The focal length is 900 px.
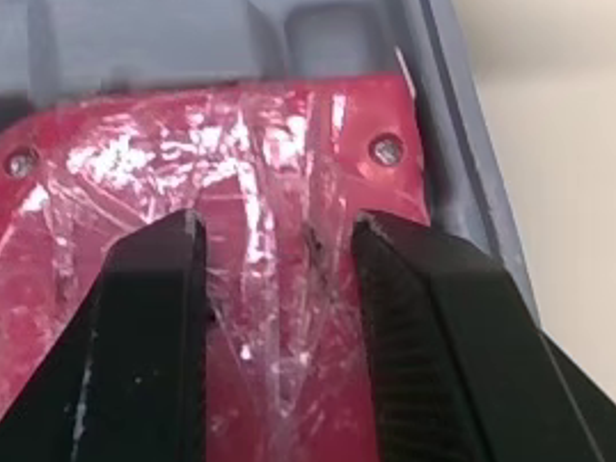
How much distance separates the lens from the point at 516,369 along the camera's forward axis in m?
0.070

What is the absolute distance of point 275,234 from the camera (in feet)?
0.343

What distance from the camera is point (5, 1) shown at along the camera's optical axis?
11.9cm

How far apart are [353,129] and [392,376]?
3.4cm

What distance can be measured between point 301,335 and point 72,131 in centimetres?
3.7

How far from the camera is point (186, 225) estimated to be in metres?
0.096

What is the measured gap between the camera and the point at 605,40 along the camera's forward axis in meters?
0.140

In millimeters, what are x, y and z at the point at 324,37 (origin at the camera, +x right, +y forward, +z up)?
(2, 127, 27)

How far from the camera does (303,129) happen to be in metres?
0.108

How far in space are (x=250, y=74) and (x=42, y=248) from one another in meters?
0.036

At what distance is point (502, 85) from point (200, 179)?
54 mm

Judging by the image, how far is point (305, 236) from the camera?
105 mm

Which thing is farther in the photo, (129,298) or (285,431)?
(285,431)

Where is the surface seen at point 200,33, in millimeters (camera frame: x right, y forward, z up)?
(-14, 117, 26)

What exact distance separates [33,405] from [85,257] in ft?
0.120

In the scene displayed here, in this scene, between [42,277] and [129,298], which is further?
[42,277]

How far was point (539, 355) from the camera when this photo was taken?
0.072 metres

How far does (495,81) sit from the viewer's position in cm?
13.6

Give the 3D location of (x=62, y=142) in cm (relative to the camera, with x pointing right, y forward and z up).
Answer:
(-3.0, 10.5, 1.0)

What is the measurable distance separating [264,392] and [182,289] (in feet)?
0.077
